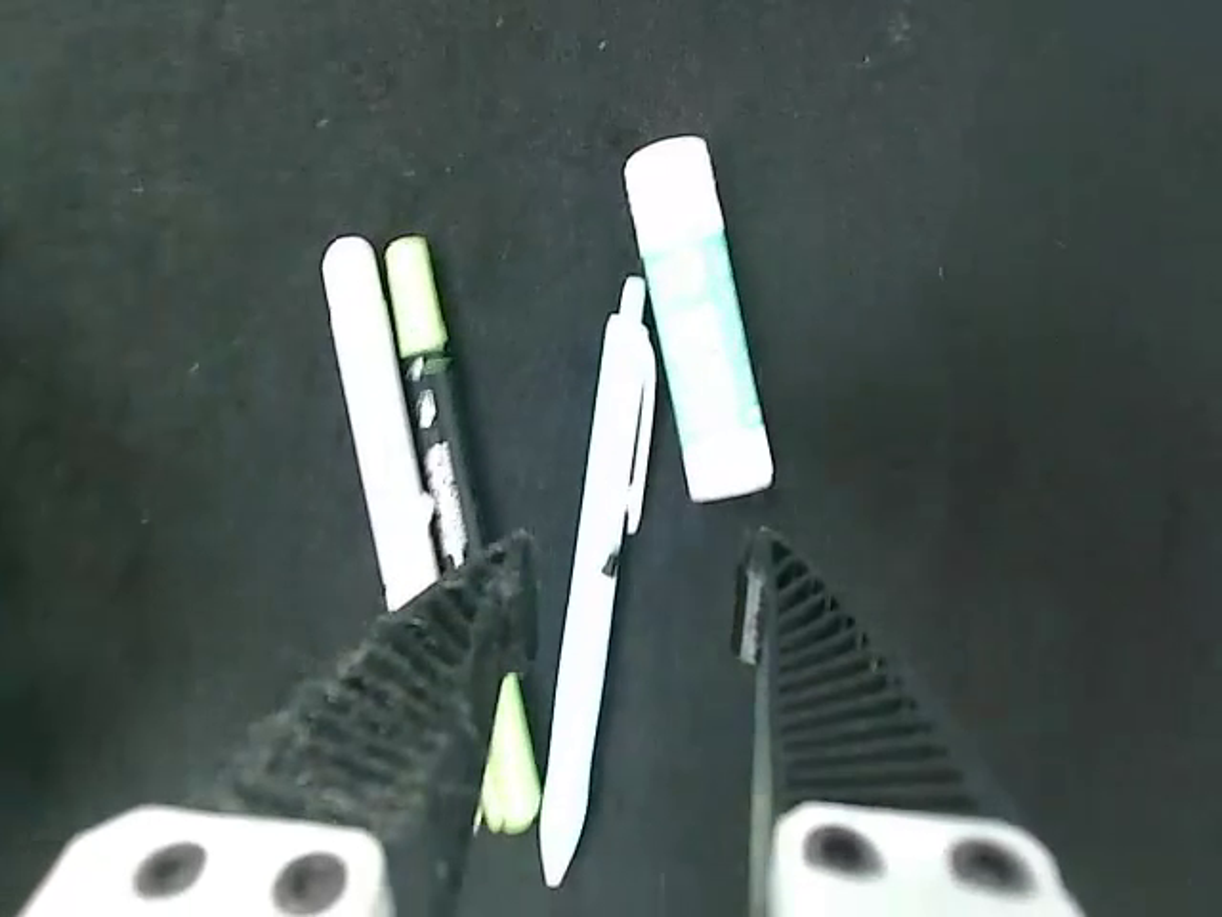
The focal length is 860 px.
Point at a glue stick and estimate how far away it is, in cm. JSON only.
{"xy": [695, 346], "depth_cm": 20.9}
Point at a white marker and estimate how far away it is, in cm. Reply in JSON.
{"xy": [377, 432], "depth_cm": 20.8}
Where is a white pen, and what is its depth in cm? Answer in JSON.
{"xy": [606, 518], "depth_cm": 21.7}
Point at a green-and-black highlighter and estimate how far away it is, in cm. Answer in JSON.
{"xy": [443, 476], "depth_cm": 21.0}
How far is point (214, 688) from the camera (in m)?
0.21
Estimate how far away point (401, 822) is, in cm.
8.2
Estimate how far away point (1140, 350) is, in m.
0.23
